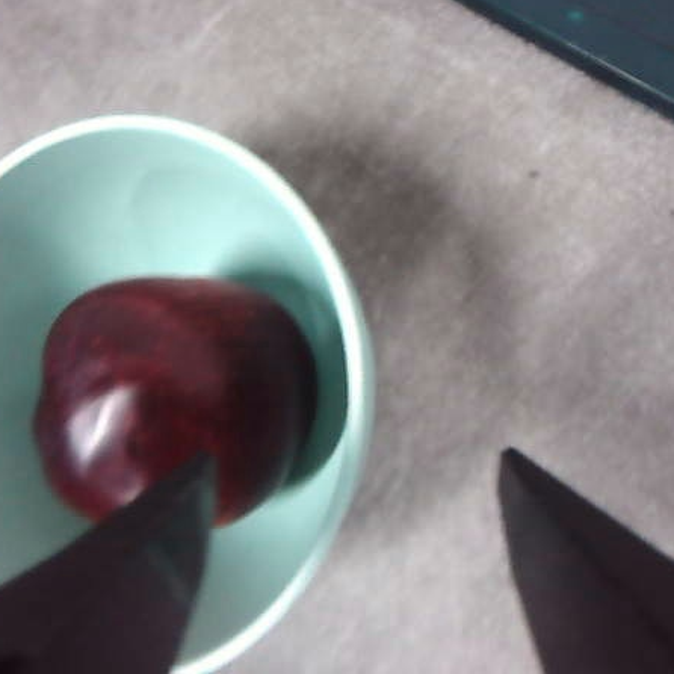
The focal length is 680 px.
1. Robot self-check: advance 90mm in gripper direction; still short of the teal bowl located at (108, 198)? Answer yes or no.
no
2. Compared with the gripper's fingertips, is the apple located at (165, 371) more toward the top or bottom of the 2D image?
top
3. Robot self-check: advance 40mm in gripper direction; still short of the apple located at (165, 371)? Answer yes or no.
no
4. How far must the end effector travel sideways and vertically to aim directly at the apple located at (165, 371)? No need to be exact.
left by 40mm, up by 9mm
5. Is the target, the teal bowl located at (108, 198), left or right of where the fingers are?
left
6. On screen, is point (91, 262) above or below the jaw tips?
above
